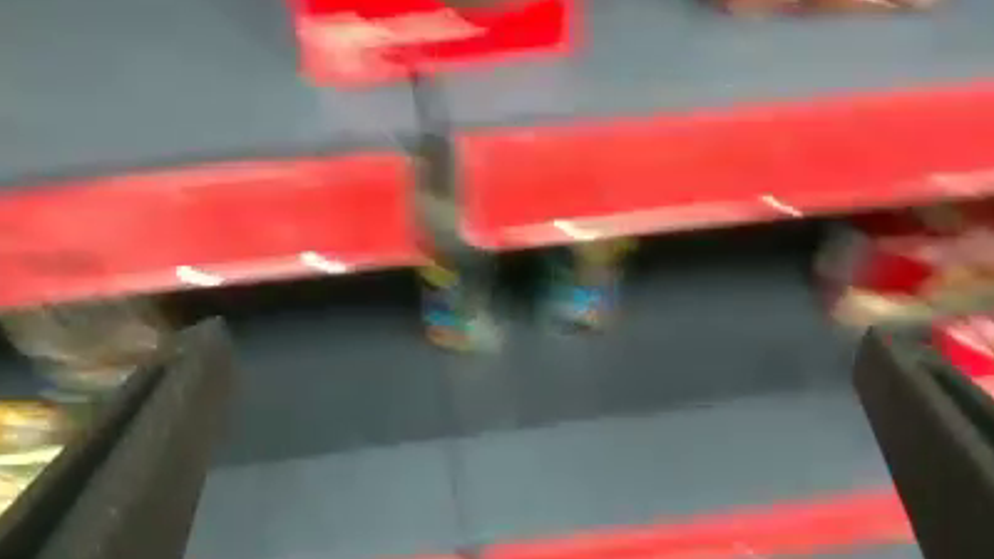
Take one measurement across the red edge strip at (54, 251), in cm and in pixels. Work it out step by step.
True size ≈ 4.2 cm
Edge pixels: (47, 187), (60, 298)
Size in pixels = √((60 - 47)² + (298 - 187)²) = 112 px
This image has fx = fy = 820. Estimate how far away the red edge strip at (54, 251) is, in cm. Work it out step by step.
Depth = focal length · true size / size in pixels = 820 · 4.2 / 112 = 30.8 cm
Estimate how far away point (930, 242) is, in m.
0.663
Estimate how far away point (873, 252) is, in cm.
67.3
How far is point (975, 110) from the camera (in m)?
0.314
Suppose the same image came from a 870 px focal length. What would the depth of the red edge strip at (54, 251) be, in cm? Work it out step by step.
Depth = focal length · true size / size in pixels = 870 · 4.2 / 112 = 32.6 cm
